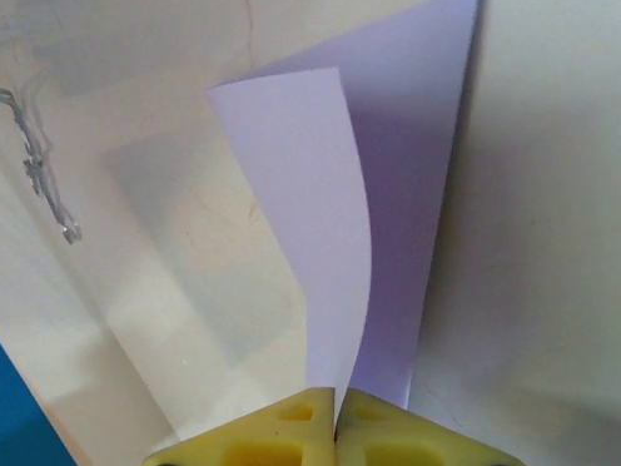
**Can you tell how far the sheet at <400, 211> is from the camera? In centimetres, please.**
Approximately 9.1 cm.

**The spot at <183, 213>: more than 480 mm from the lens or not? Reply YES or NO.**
NO.

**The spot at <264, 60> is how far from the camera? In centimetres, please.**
Approximately 12.3 cm.

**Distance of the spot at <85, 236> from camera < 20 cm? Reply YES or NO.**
NO.

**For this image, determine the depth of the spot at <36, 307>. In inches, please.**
Approximately 28.4 in.

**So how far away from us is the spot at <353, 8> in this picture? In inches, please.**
Approximately 3.7 in.

